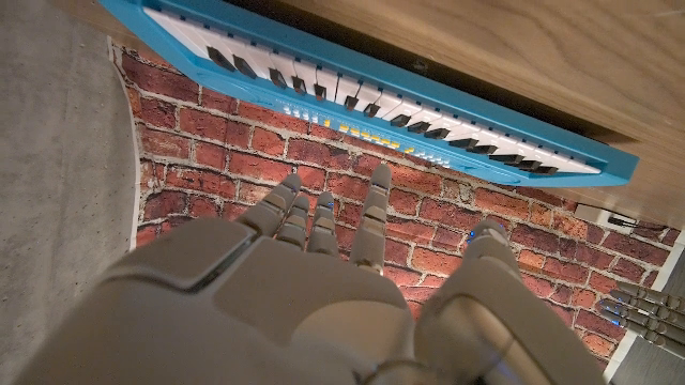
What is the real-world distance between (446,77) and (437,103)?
2.5cm

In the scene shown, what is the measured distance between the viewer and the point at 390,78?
16.9cm

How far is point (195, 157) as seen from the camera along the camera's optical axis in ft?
2.082

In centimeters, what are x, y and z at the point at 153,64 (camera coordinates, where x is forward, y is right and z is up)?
(55.6, -45.2, 29.4)

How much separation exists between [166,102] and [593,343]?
1.539 m

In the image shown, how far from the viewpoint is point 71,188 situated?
1.487 feet

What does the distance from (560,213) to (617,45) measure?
881 millimetres

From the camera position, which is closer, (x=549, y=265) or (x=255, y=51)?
(x=255, y=51)

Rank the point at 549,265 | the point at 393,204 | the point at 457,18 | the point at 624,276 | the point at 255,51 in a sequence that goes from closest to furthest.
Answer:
the point at 457,18 → the point at 255,51 → the point at 393,204 → the point at 549,265 → the point at 624,276

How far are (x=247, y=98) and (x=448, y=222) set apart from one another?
62.4 centimetres

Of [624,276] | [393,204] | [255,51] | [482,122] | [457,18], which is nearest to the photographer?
[457,18]

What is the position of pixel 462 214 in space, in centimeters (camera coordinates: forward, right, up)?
(71.2, 34.7, -3.8)

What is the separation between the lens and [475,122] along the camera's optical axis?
0.622 ft

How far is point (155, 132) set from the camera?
0.599 metres

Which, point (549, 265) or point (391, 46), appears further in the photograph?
point (549, 265)

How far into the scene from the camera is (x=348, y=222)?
0.709m

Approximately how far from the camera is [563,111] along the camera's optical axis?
0.598 feet

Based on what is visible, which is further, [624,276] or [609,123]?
[624,276]

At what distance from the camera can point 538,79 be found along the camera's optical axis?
15.1 cm

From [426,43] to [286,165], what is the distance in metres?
0.557

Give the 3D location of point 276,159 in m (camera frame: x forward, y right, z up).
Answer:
(0.655, -0.193, 0.104)

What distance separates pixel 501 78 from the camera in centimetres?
16.3

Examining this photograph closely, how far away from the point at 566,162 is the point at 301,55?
0.227 metres
